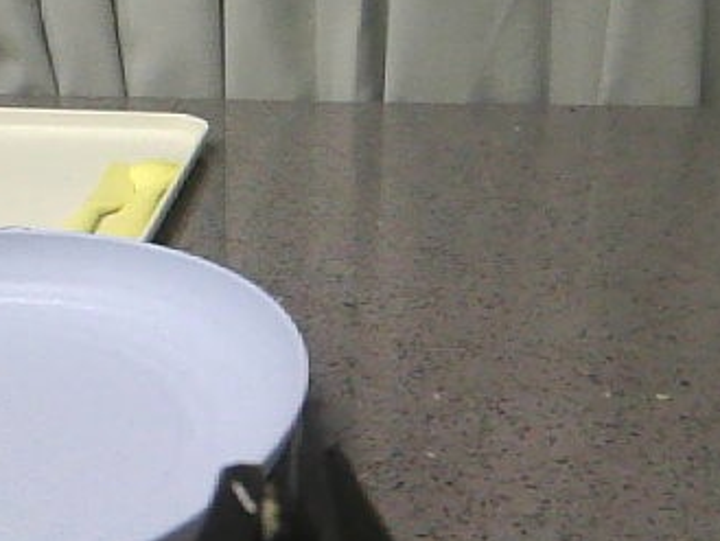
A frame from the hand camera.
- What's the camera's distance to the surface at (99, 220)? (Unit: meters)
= 0.499
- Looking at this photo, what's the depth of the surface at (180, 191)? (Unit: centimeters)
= 55.1
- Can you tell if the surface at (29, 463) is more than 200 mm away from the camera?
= Yes
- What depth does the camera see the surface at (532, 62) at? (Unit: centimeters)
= 73.7
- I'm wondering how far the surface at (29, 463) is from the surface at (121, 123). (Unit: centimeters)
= 37.2
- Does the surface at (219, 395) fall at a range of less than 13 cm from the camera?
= No
